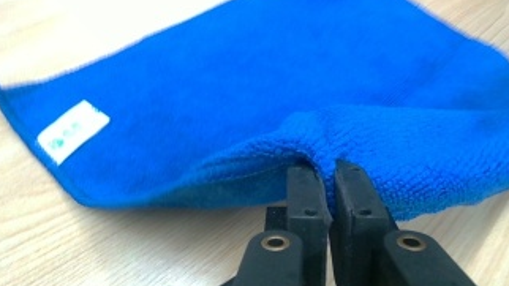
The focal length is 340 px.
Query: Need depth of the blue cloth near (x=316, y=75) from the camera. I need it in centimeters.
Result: 23.9 centimeters.
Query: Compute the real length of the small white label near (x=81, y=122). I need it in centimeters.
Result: 3.6 centimeters.
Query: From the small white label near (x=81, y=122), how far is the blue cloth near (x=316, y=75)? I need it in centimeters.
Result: 15.1 centimeters.
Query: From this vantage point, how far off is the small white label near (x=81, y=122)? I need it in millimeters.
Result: 195 millimeters.
